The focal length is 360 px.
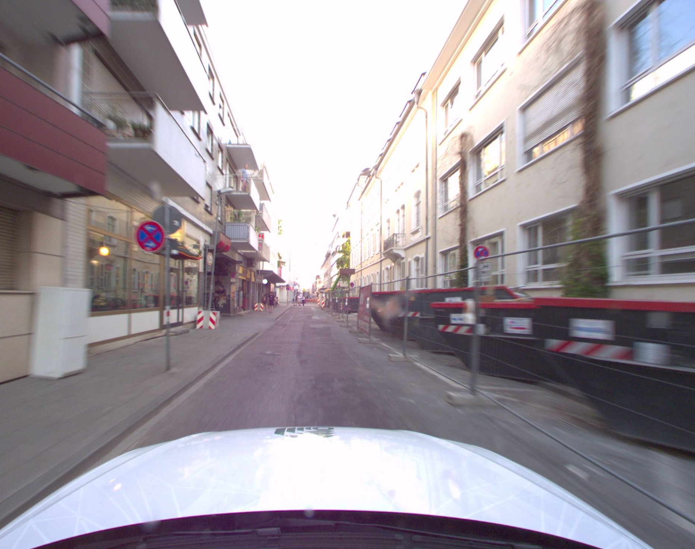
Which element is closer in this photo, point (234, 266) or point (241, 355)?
point (241, 355)

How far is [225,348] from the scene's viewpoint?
9854mm

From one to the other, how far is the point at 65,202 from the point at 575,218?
11449mm

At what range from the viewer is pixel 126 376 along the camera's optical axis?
593 centimetres

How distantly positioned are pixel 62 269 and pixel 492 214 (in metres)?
14.0

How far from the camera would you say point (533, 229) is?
13.1 meters

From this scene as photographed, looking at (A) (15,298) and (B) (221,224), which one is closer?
(A) (15,298)

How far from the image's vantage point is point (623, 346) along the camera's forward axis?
4366mm

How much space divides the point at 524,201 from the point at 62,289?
13.0 metres

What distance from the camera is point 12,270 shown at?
207 inches

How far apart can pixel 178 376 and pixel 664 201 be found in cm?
1218

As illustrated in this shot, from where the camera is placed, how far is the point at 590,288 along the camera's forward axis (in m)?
9.50

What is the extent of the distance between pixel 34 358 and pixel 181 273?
7987 millimetres

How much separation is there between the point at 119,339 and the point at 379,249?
2829 centimetres

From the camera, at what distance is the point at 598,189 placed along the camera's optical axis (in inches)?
382

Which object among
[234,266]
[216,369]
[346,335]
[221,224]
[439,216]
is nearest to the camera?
[216,369]

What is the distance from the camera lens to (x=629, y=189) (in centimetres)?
911

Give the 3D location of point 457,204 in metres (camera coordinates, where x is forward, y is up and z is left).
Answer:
(17.36, 3.07, -4.77)

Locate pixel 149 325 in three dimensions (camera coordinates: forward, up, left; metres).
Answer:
(10.23, -1.52, 6.02)

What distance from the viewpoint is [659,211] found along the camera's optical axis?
1032 centimetres

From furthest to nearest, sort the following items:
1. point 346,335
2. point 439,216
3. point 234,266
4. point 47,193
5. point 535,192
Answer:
point 234,266
point 439,216
point 346,335
point 535,192
point 47,193

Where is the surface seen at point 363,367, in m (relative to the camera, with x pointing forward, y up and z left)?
(7.65, -1.94, -0.29)

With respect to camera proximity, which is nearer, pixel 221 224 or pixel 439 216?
pixel 221 224
